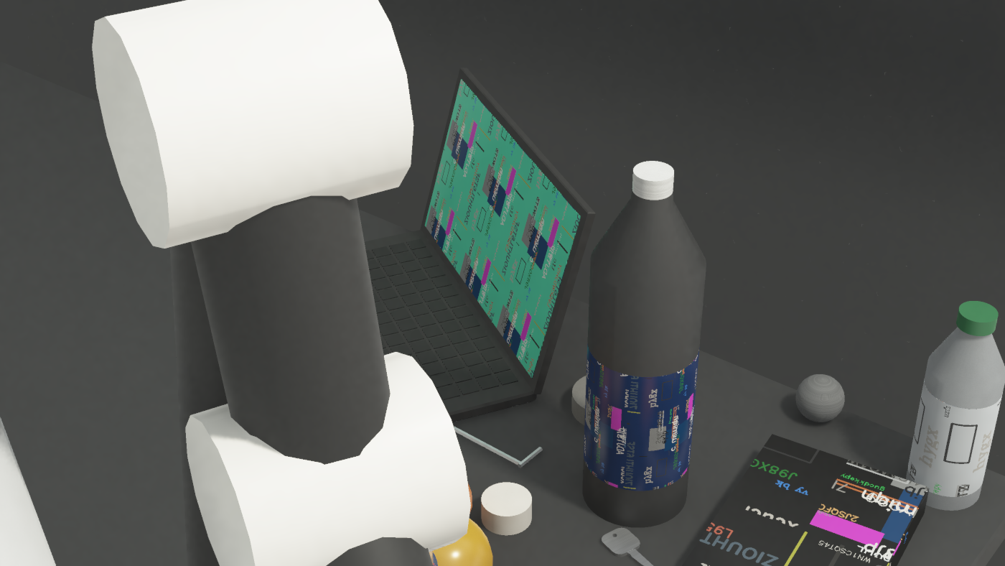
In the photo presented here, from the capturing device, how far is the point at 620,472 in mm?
1245

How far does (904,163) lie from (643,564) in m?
0.547

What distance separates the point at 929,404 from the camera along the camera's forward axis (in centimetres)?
125.1

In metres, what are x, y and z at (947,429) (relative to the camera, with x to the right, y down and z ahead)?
(0.358, 0.118, 1.247)

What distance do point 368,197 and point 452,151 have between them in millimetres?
529

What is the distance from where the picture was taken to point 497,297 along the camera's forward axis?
4.831 feet

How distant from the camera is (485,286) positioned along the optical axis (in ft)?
4.905

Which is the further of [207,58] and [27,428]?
[27,428]

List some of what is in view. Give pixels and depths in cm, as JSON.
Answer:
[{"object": "bottle", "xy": [642, 357], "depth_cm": 117.7}]

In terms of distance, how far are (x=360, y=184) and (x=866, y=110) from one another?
100.1 cm

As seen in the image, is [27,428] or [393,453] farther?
[27,428]

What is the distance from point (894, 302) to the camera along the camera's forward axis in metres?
1.632

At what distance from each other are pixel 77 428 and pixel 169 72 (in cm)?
85.5

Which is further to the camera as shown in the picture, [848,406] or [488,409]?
[848,406]

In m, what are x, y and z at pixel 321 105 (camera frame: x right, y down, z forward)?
(-0.072, -0.070, 0.615)

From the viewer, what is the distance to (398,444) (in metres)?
0.703

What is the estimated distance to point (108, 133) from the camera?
67.0 cm

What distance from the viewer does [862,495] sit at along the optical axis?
126.4cm
